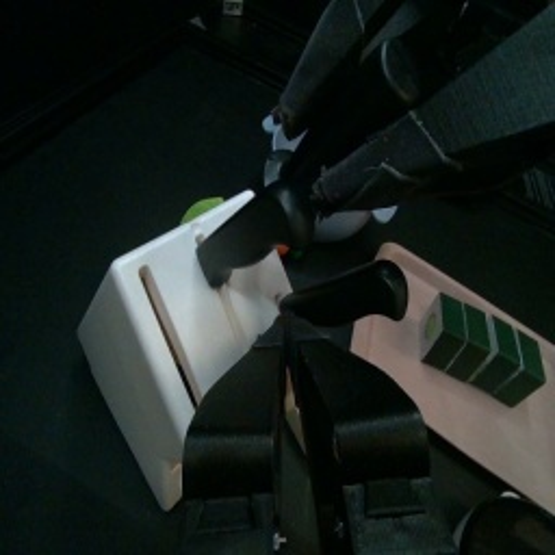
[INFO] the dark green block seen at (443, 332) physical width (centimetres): 3.8
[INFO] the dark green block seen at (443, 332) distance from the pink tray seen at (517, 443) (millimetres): 99
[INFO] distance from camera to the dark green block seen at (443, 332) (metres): 0.289
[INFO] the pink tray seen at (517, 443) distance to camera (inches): 11.5
